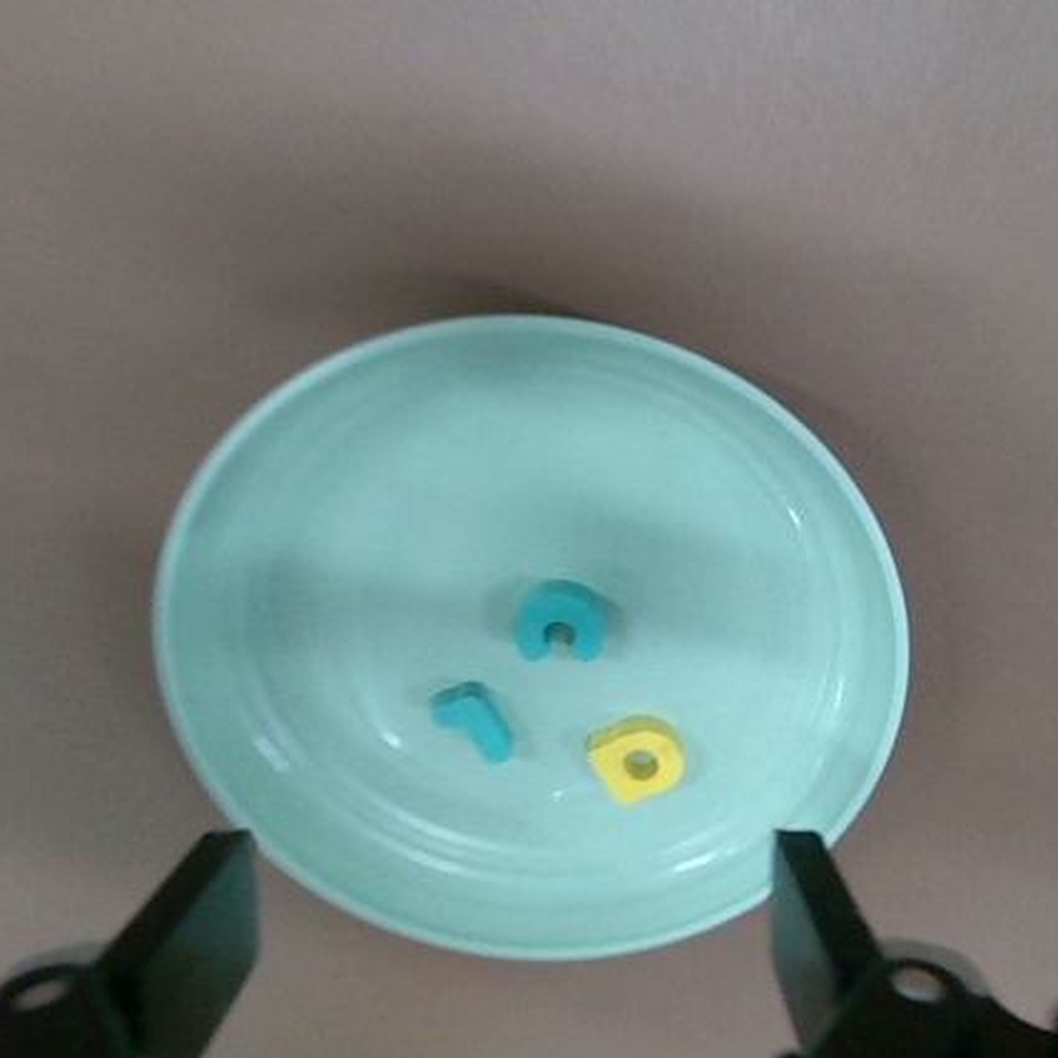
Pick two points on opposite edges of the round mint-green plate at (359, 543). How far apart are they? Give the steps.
Real span ≈ 19.5 cm
Edge pixels: (155, 637), (904, 637)
Span in the image = 904 − 155 = 749 px
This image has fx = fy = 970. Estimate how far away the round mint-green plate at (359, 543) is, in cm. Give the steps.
Depth = focal length × real span ÷ span in the image = 970 × 19.5 ÷ 749 = 25.3 cm
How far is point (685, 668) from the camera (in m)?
0.28
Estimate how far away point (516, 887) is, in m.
0.30
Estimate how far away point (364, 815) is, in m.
0.30
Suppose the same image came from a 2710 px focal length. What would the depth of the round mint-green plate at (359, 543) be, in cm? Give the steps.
Depth = focal length × real span ÷ span in the image = 2710 × 19.5 ÷ 749 = 70.6 cm
